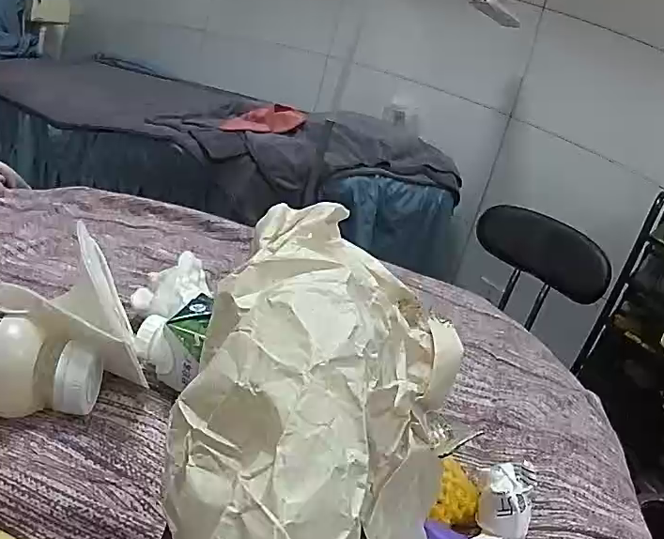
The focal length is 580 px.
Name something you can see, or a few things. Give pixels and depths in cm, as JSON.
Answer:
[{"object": "crumpled cream paper bag", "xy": [292, 438], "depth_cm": 9.1}, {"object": "black chair", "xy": [536, 257], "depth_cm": 114.2}]

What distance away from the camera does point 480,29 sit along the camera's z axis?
1365 mm

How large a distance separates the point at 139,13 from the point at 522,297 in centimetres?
193.6

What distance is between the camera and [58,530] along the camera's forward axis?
0.703ft

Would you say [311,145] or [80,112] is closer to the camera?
[311,145]

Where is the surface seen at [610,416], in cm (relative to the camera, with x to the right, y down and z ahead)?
(45.0, 21.1, 82.3)

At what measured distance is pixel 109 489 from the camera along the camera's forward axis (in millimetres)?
249

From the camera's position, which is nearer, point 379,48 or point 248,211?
point 248,211

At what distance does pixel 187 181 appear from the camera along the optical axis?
0.97 meters

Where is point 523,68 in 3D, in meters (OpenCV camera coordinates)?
(0.471, -0.510, 1.312)

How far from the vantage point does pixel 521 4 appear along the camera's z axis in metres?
1.28

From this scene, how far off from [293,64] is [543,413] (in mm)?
1569

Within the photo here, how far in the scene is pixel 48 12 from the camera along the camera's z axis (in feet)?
7.85

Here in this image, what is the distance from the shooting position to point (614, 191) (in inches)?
47.79

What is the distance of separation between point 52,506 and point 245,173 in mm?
752

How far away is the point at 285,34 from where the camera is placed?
5.744 feet

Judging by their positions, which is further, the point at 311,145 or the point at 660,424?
the point at 311,145

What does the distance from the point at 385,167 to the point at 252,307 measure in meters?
1.01
